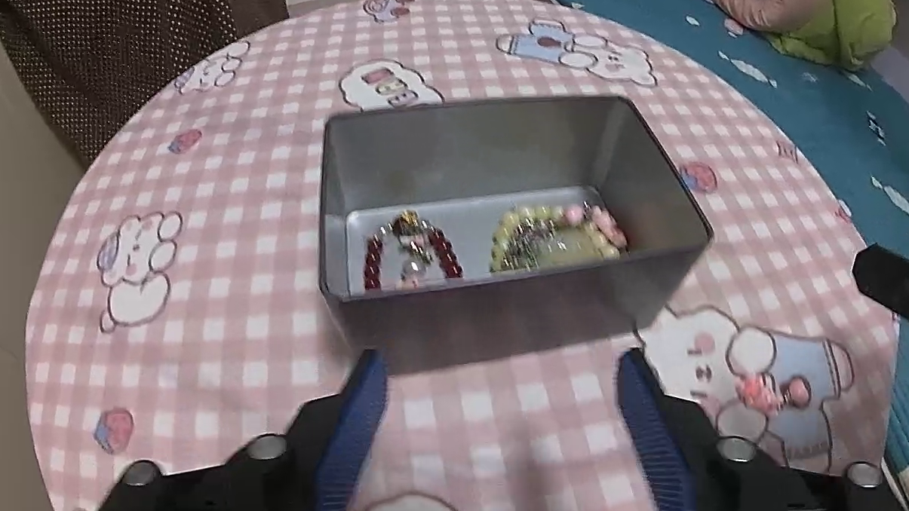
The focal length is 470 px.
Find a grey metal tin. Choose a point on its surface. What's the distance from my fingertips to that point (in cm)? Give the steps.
Where the fingertips would meet: at (505, 362), depth ≈ 13.1 cm
Grey metal tin: at (505, 308), depth ≈ 16.4 cm
Ahead = object depth - fingertip depth = 16.4 - 13.1 = 3.3 cm
Right of the fingertips ≈ 0.0 cm
Down from the fingertips ≈ -1.1 cm
Distance = √(ahead² + right² + down²) = √(3.3² + 0.0² + (-1.1)²) = 3.5 cm
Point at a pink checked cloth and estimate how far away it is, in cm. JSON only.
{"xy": [216, 355], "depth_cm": 18.4}
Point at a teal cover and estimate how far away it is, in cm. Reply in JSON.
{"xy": [805, 99], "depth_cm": 99.0}
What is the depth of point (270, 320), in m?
0.200
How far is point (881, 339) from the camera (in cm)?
22.4
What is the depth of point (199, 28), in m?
0.609
